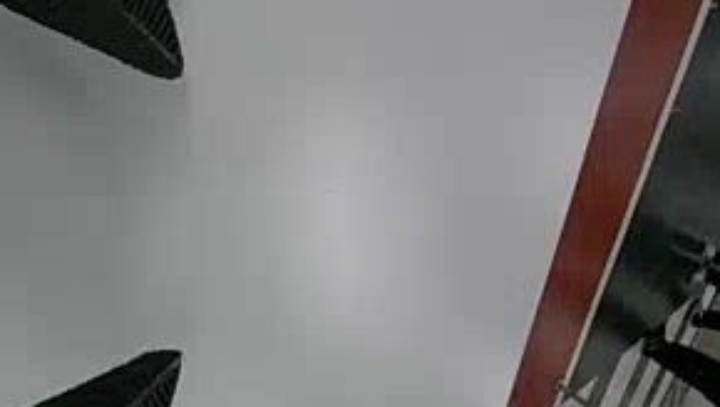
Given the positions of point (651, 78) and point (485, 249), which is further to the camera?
point (651, 78)

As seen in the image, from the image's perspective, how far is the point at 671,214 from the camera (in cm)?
355.9

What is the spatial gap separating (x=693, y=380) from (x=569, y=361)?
173.1 centimetres

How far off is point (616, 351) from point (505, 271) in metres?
4.265

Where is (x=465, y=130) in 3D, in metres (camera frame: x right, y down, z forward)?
(0.069, -0.048, 0.348)

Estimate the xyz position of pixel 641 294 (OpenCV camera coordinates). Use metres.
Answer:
(2.126, 0.683, 3.896)

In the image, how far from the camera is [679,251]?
4.092 meters

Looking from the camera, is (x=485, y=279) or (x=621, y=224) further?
(x=621, y=224)

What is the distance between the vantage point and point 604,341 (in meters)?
3.779

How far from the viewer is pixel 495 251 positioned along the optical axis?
43.6 centimetres

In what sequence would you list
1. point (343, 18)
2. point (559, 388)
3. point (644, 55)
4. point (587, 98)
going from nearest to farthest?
point (343, 18)
point (587, 98)
point (644, 55)
point (559, 388)

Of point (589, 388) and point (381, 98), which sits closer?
point (381, 98)

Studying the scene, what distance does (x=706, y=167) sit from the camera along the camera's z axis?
143.17 inches

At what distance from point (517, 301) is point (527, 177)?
14.3cm

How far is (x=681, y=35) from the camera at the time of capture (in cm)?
248.2

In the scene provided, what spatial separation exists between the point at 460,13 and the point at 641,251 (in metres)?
3.698

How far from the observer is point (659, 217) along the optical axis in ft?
11.215

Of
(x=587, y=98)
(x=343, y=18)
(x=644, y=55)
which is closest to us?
(x=343, y=18)

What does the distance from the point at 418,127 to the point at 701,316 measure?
6218 millimetres

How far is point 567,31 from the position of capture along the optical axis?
36.5 centimetres

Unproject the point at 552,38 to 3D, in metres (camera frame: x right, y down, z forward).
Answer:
(0.131, -0.112, 0.359)

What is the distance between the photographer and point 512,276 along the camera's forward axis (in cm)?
47.4

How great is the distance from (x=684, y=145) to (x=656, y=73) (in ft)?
2.990
